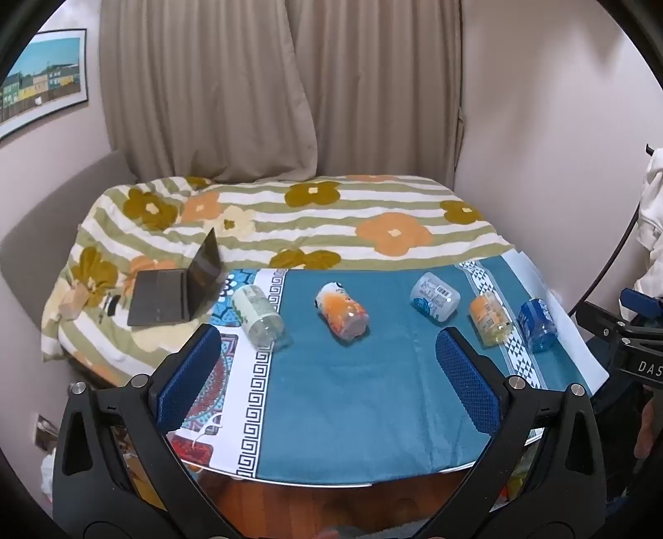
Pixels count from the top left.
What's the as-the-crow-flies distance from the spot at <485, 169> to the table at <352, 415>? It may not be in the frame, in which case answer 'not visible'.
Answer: 136.5 cm
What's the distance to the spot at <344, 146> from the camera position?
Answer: 144.6 cm
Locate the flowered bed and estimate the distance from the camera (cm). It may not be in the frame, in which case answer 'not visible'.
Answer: <373, 224>, 101.1 cm
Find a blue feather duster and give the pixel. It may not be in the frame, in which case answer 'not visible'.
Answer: not visible
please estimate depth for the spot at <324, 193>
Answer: 119.2 cm
